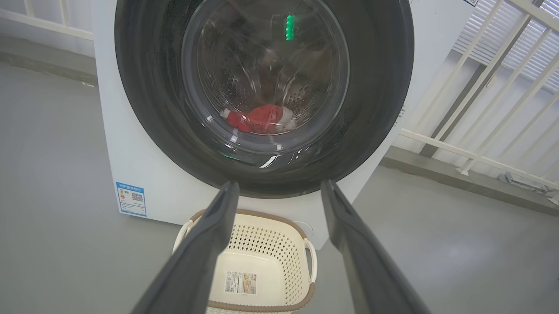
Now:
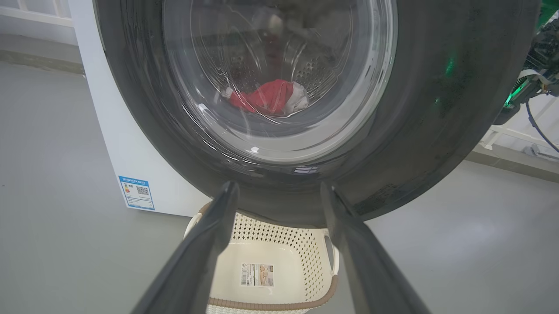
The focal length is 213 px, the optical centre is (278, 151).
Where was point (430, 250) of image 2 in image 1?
[405, 267]
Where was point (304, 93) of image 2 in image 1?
[292, 117]
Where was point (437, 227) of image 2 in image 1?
[412, 246]
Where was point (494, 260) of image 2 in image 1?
[464, 279]
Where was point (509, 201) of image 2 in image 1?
[482, 224]
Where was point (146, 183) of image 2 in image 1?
[141, 190]
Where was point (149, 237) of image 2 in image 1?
[139, 242]
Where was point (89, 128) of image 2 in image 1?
[86, 134]
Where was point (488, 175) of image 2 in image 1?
[463, 199]
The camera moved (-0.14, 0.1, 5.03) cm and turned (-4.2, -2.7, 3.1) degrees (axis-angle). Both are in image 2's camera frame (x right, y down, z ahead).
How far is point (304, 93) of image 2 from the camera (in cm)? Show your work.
Same point in image 1: (292, 117)
Lens distortion: small
Without the rotation = (292, 117) rotated by (4.2, 2.7, -3.1) degrees = (300, 100)
Disparity in y = 100 - 93 = 7 px, too small to triangulate
Depth ~ 41.2 cm
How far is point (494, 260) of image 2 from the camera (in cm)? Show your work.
Same point in image 1: (464, 279)
Lens distortion: too large to triangulate
Depth ~ 66.2 cm
